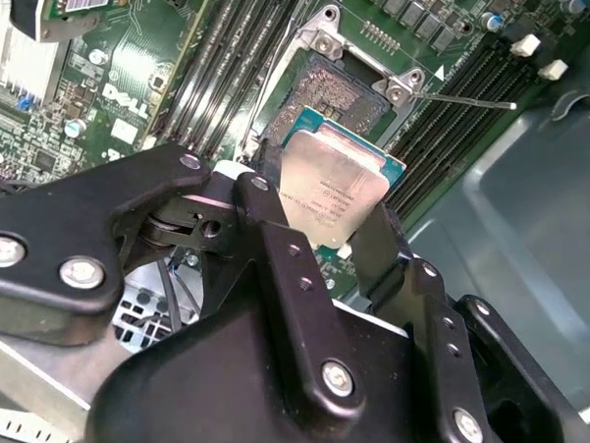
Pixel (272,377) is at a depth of 6.4 centimetres.
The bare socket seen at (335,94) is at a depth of 21.0 centimetres.
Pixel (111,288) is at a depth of 6.2 centimetres.
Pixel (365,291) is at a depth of 13.5 centimetres.
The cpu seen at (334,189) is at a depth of 14.7 centimetres.
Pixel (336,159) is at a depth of 14.0 centimetres.
